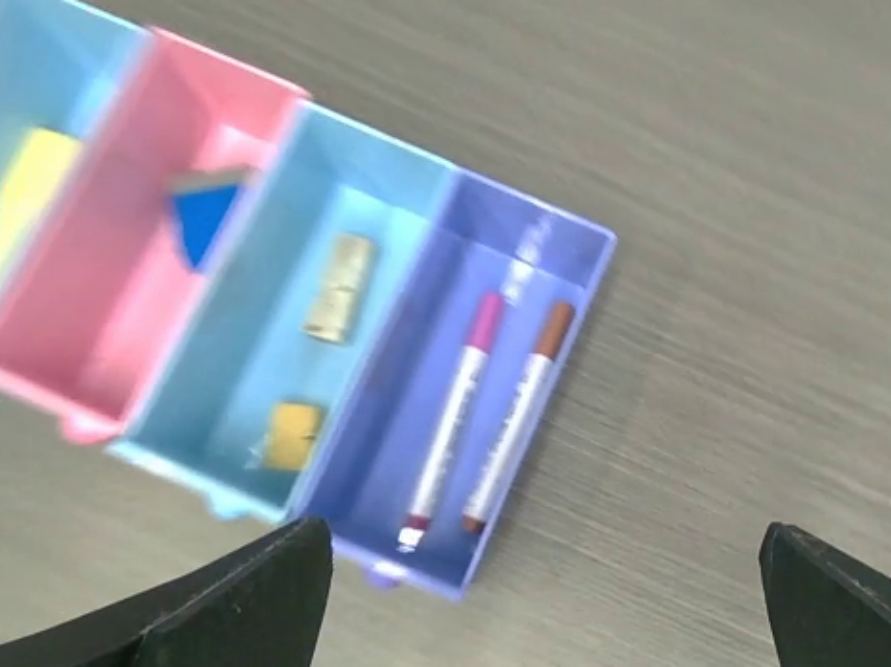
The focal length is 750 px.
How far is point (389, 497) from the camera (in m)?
0.370
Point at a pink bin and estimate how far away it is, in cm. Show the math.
Pixel: (75, 341)
Edge pixels: (34, 404), (242, 63)
Span in pixels = √((242 − 34)² + (404 − 63)²) = 399 px
True span ≈ 17.2 cm
Distance = focal length × true span / span in pixels = 750 × 17.2 / 399 = 32.3 cm
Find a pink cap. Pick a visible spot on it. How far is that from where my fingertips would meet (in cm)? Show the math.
Where the fingertips would meet: at (541, 535), depth ≈ 14.9 cm
Pink cap: at (486, 322), depth ≈ 37.8 cm
Forward = object depth − fingertip depth = 37.8 − 14.9 = 22.9 cm
Right of the fingertips ≈ -3.2 cm
Down from the fingertips ≈ -8.0 cm
Distance = √(forward² + right² + down²) = √(22.9² + (-3.2)² + (-8.0)²) = 24.5 cm
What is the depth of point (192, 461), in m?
0.337
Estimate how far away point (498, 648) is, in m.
0.363
